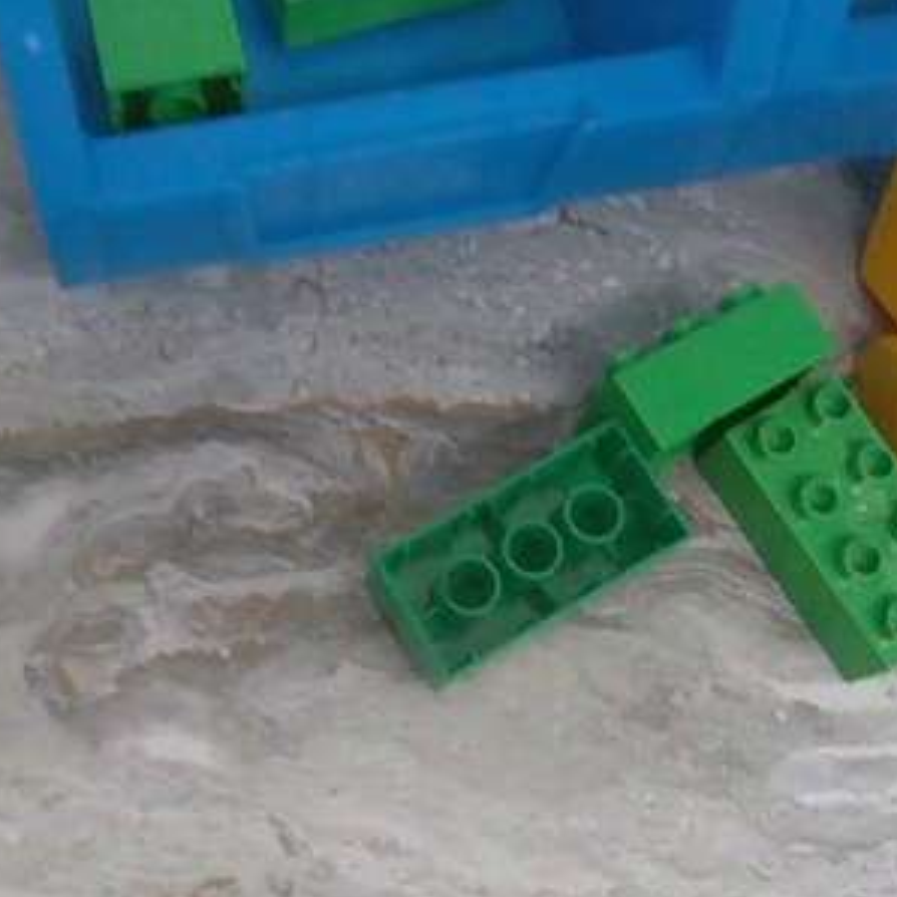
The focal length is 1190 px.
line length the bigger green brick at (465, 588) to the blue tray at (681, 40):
13 cm.
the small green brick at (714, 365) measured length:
5 cm.
